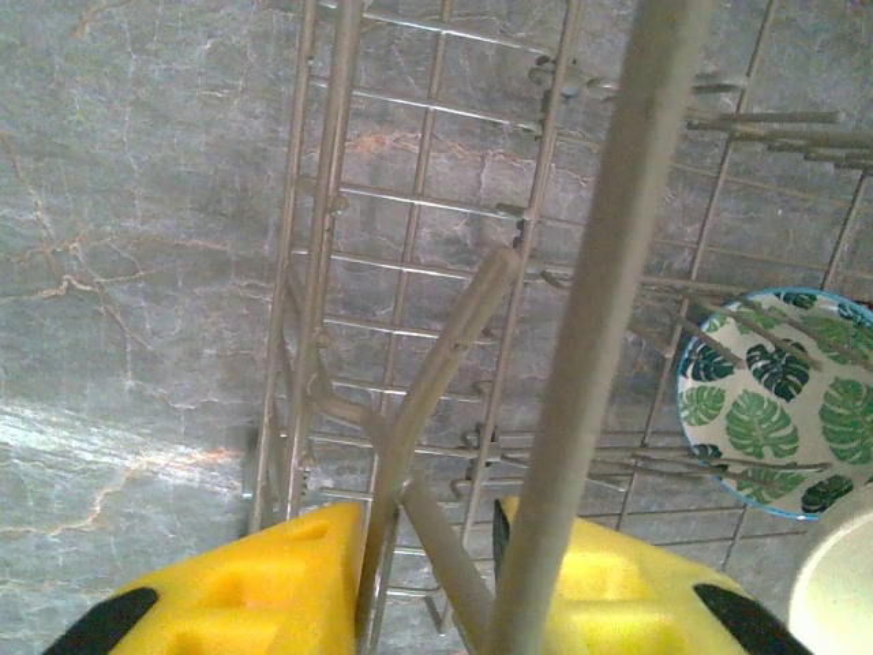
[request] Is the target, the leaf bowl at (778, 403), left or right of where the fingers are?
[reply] right
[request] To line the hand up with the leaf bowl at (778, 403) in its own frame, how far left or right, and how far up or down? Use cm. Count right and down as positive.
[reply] [20.3, 10.5]
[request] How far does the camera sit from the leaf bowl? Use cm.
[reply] 31.6
